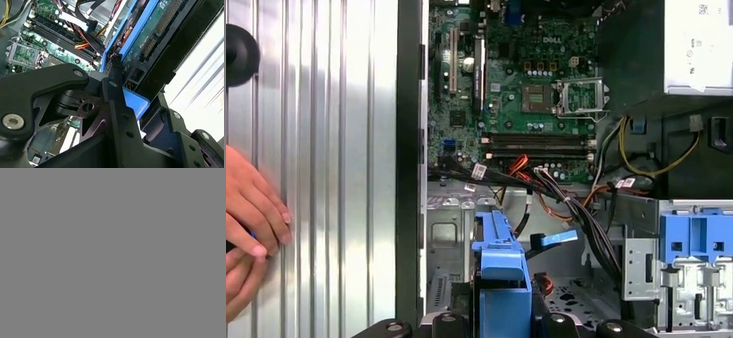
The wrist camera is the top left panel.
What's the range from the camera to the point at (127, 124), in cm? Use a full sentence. The point at (127, 124) has a depth from the camera of 8.6 cm.
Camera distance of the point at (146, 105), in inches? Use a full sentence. From where the picture was taken, the point at (146, 105) is about 4.9 in away.
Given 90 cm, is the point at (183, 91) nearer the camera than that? yes
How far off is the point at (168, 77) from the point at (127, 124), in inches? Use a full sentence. Taking depth into account, the point at (127, 124) and the point at (168, 77) are 2.0 in apart.
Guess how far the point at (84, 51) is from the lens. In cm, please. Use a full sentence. The z-distance from the camera to the point at (84, 51) is 43.0 cm.
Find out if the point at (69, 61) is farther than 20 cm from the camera yes
